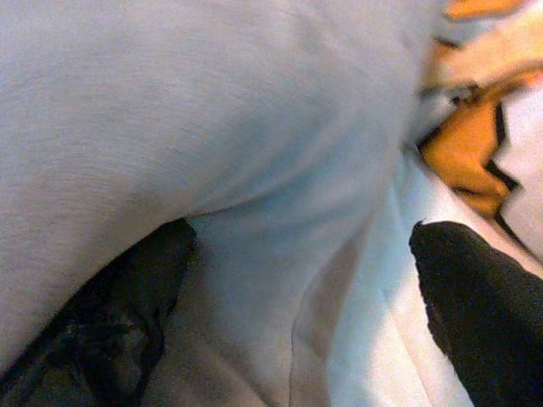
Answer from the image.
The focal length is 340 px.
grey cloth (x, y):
211,126
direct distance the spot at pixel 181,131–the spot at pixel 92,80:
18 mm.
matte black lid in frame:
No.
